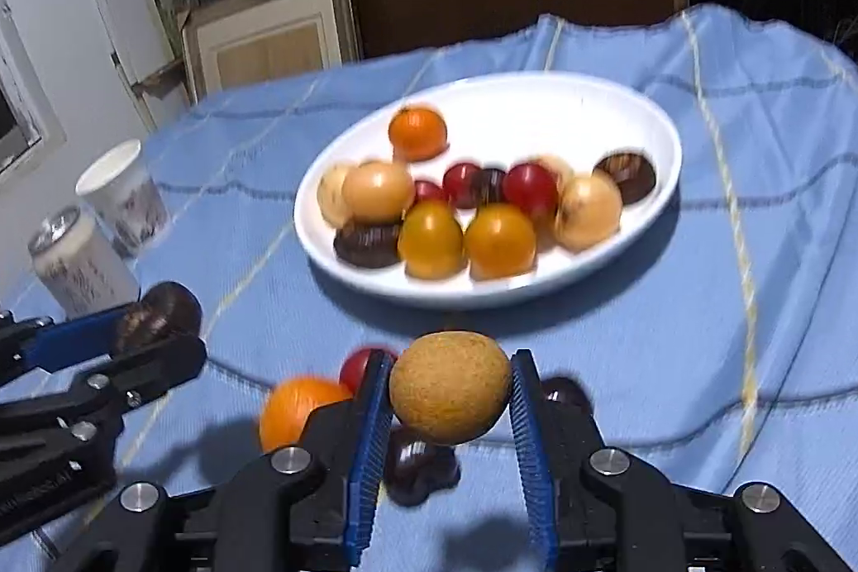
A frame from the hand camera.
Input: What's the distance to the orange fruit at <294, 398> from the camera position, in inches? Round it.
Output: The orange fruit at <294, 398> sits about 8 in away.
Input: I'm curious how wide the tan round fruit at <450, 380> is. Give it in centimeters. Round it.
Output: 3 cm wide.
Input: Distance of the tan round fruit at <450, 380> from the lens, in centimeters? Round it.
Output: 11 cm.
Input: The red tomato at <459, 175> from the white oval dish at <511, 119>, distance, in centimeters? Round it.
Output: Estimated: 11 cm.
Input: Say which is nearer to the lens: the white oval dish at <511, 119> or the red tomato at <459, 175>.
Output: The red tomato is the nearer one.
